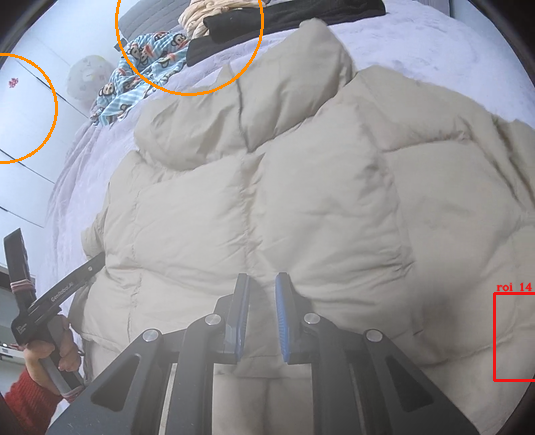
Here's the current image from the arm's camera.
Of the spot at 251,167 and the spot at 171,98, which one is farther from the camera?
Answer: The spot at 171,98.
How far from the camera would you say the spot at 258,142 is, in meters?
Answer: 0.154 m.
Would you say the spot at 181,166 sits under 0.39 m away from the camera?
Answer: Yes.
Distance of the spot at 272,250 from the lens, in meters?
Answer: 0.118 m.
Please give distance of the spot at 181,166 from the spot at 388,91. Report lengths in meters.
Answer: 0.187 m.
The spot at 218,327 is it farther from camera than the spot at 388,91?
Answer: No.
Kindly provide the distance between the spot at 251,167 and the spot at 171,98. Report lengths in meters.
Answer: 0.142 m.
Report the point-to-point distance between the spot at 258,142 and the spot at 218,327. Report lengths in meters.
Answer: 0.134 m.
